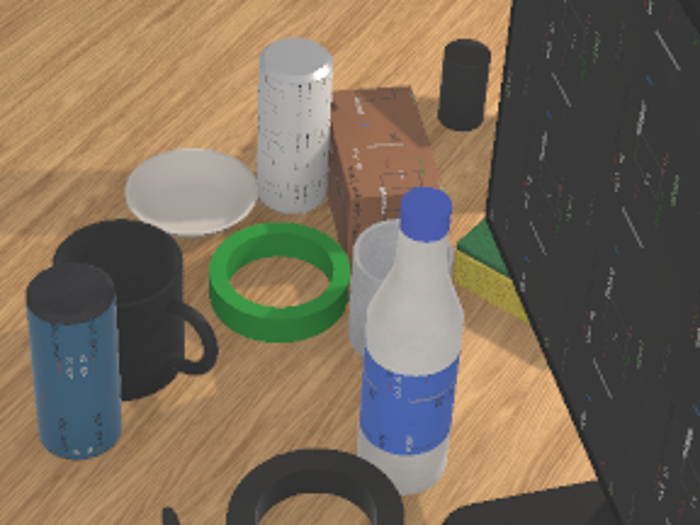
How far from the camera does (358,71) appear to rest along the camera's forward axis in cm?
153.2

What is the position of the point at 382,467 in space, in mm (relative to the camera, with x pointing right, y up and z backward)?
(22, -133, -1196)

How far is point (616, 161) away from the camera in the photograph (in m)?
0.99

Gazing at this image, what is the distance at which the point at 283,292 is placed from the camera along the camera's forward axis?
4.398ft

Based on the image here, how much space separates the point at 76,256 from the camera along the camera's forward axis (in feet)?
4.13

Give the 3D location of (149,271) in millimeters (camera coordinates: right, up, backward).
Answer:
(-136, -5, -1283)

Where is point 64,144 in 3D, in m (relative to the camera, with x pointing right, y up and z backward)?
(-0.219, 0.092, -1.448)

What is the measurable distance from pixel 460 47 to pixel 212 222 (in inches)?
9.64

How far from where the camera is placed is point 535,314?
1.18m

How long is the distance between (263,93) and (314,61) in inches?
1.72

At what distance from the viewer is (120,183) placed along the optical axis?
1.42 m

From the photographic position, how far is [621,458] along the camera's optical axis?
1057mm

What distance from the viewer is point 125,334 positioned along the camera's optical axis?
1216mm

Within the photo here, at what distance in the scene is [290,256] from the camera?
1.37m
